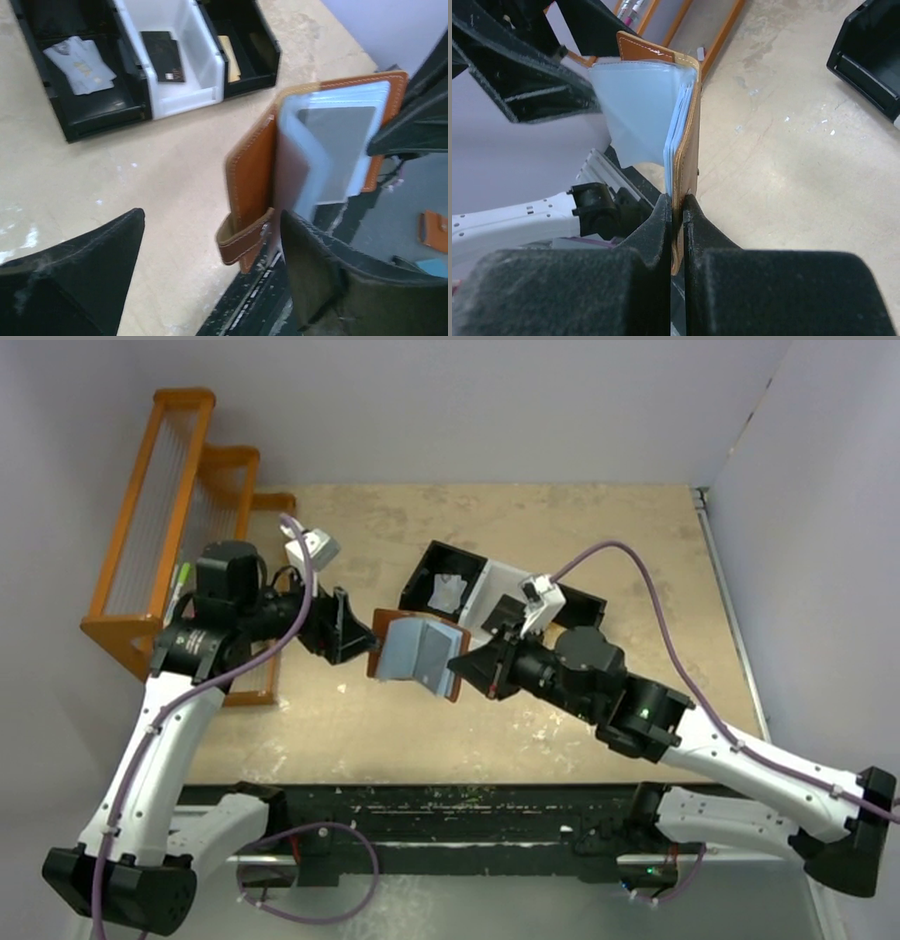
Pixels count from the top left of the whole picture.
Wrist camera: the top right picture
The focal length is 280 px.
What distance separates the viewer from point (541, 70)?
0.602ft

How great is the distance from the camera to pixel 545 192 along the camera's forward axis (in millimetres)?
736

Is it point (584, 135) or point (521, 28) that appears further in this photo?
point (584, 135)

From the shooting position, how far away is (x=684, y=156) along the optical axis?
0.108 meters

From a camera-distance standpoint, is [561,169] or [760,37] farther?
[561,169]

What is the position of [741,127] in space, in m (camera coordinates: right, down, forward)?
(0.105, -0.076, 0.474)

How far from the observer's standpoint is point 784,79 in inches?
17.52

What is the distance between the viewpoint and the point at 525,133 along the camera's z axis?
634 mm

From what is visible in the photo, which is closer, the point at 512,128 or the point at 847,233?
the point at 847,233

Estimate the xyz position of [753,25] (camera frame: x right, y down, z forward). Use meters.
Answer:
(0.139, -0.279, 0.519)

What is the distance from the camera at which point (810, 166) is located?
15.02 inches

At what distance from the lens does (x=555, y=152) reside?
702 mm

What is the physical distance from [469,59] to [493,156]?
1.744 ft

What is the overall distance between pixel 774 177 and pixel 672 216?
0.333 metres

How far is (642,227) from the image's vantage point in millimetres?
99

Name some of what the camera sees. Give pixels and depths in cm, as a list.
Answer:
- table (802,161): 39.1 cm
- pale plastic sleeves (637,105): 18.4 cm

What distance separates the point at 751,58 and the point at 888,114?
26.1 centimetres

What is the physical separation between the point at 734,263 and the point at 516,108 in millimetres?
224
